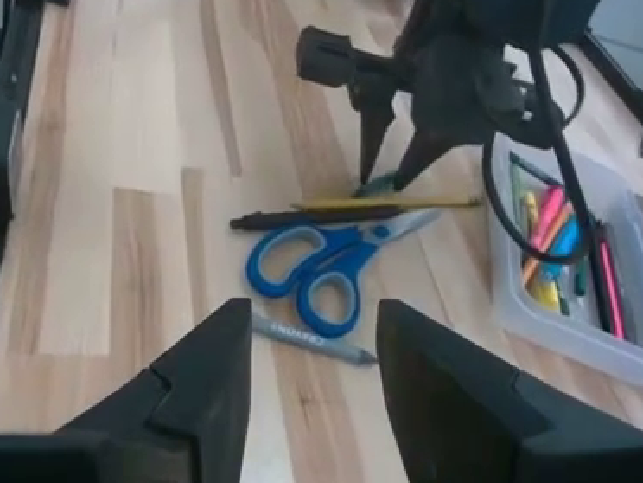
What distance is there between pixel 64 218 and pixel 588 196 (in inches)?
18.07

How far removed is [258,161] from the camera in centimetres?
40.1

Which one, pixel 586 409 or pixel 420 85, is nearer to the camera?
pixel 586 409

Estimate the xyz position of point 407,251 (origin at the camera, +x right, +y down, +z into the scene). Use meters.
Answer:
(0.060, 0.007, 0.411)

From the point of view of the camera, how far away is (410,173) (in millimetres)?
422

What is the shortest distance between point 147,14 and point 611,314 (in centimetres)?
43.8

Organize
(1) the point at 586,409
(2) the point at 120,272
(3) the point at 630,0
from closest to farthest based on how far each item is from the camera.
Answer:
(1) the point at 586,409 < (2) the point at 120,272 < (3) the point at 630,0

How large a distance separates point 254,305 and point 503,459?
266mm

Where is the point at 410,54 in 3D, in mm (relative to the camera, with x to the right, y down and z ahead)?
(57, -121, 368)

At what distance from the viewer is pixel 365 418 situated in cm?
31.1

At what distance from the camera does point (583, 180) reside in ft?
1.77

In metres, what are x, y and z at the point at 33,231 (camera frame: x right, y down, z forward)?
(-0.155, -0.006, 0.288)

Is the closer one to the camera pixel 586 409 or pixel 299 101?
pixel 586 409

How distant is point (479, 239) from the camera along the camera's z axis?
457 mm

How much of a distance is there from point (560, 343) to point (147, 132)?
31.2cm

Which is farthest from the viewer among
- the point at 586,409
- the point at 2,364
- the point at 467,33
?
the point at 467,33

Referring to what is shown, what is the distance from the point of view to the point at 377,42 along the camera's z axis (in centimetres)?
59.8

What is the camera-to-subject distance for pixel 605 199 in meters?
0.54

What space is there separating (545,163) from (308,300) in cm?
31.3

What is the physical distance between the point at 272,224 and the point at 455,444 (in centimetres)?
29.3

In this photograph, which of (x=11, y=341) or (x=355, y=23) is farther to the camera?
(x=355, y=23)

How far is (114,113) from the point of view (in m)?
0.37

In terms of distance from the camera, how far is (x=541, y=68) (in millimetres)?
300
